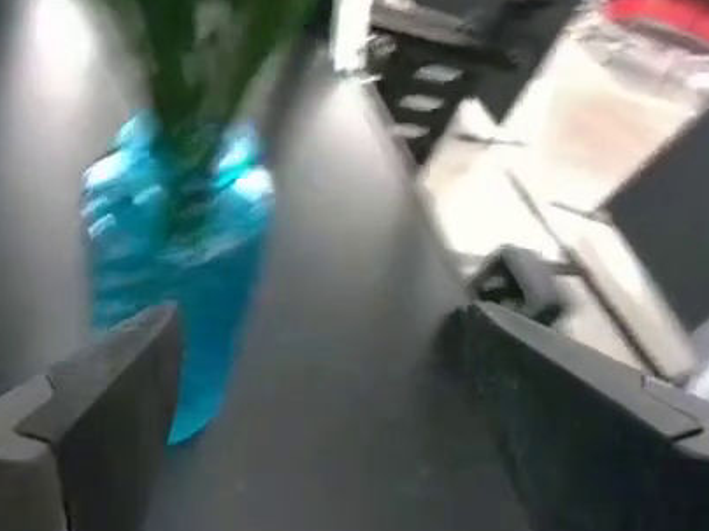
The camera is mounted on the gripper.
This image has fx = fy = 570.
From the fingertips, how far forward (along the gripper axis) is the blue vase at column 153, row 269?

4.7 centimeters along the approach axis.

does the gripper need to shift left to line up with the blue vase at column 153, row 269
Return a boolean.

True

